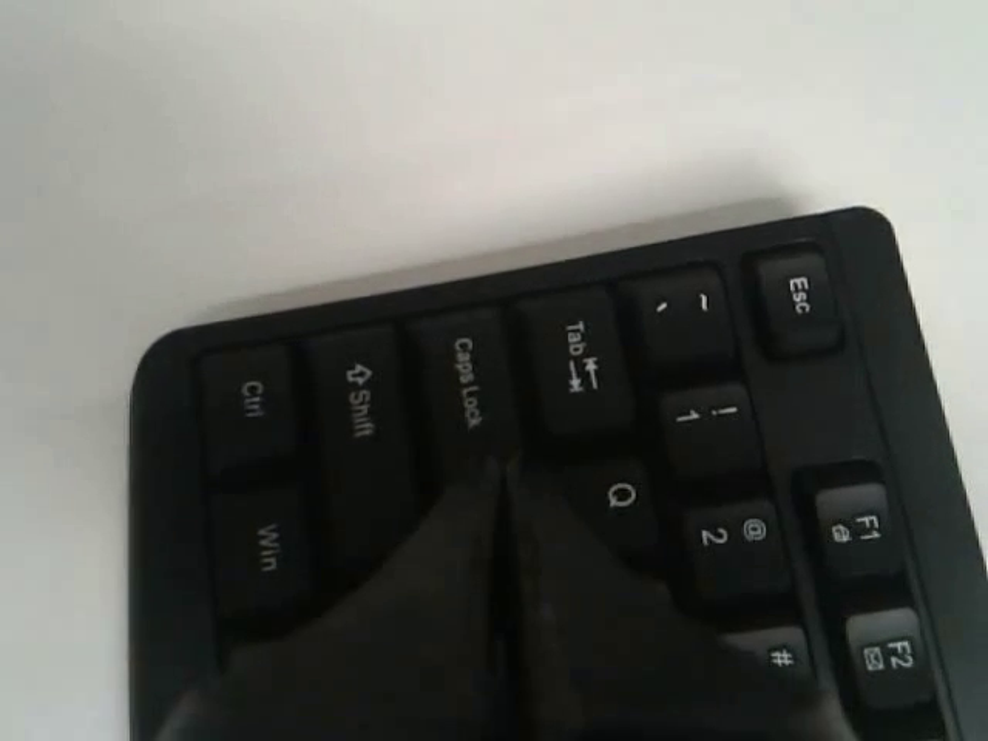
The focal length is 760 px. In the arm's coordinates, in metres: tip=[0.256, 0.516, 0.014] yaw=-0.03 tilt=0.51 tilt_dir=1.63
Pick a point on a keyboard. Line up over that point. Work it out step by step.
Keyboard: pixel (726, 392)
Going straight down, the gripper lands at: (504, 540)
Gap right in the picture ≈ 0.036 m
Gap up in the picture ≈ 0.026 m
Picture right, in the arm's axes = (cos(yaw), sin(yaw)) = (cos(-0.03), sin(-0.03)) = (1.000, -0.030)
Picture up, in the arm's axes = (-sin(yaw), cos(yaw)) = (0.030, 1.000)
Move = gap right · picture right + gap up · picture up = 0.036 · (1.000, -0.030) + 0.026 · (0.030, 1.000) = (0.037, 0.025) m
Target = tip + move = (0.256, 0.516) + (0.037, 0.025) = (0.293, 0.541) m
Distance to move = √(0.037² + 0.025²) = 0.045 m
Lined up before the move (within 0.02 m)? 0.045 ≥ 0.02, so no
